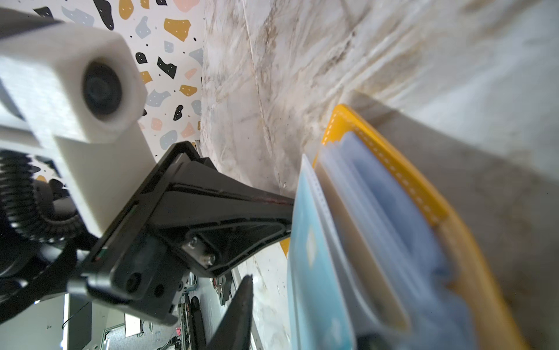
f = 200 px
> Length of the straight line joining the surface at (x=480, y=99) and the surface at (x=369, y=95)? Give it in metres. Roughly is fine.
0.04 m
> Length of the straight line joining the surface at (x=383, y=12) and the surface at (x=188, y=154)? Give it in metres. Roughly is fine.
0.14 m
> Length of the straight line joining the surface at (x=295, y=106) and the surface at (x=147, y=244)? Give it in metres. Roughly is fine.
0.11 m
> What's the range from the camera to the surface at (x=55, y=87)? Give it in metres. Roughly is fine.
0.06 m
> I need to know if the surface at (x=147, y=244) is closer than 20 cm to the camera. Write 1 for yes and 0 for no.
1
